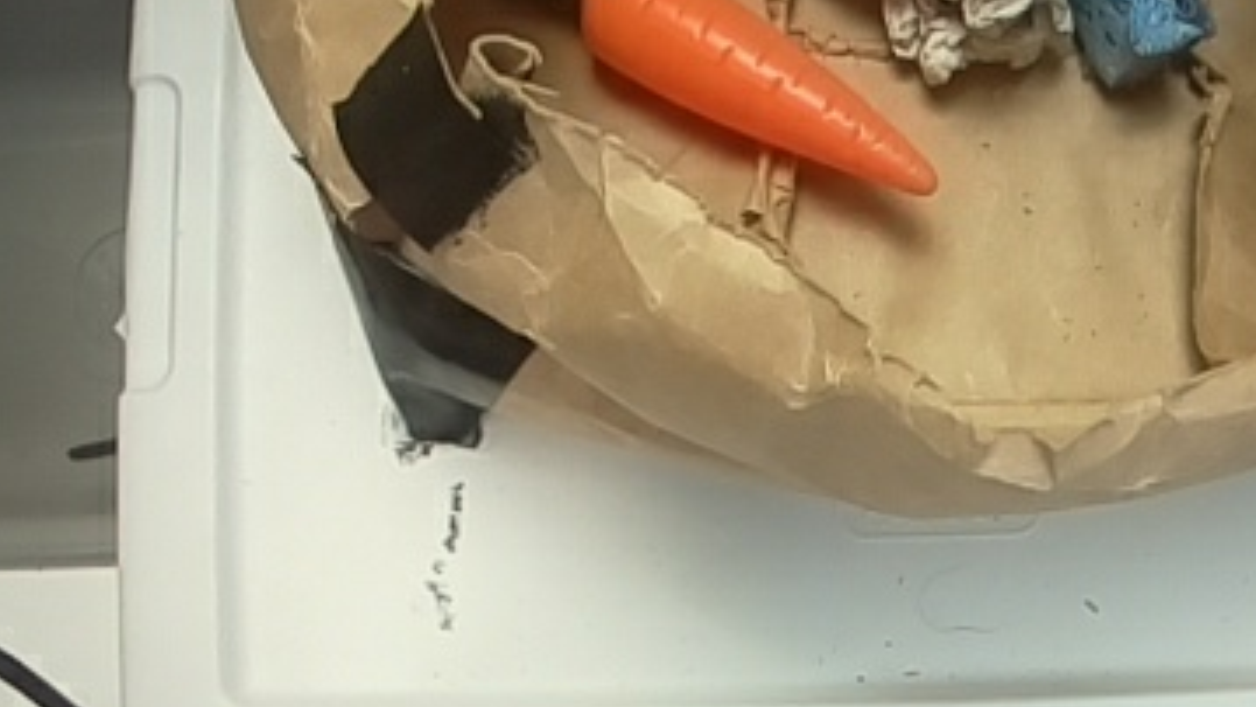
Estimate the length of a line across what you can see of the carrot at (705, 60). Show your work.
True size ≈ 2.9 cm
Edge pixels: (677, 111), (739, 0)
Size in pixels = √((739 − 677)² + (111 − 0)²) = 127 px
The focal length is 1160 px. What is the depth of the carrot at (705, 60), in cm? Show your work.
Distance = focal length × true size / size in pixels = 1160 × 2.9 / 127 = 26.5 cm
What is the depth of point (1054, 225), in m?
0.286
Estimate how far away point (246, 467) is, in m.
0.285
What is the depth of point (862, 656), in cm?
27.8
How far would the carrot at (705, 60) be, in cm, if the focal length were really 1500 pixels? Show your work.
Distance = focal length × true size / size in pixels = 1500 × 2.9 / 127 = 34.3 cm
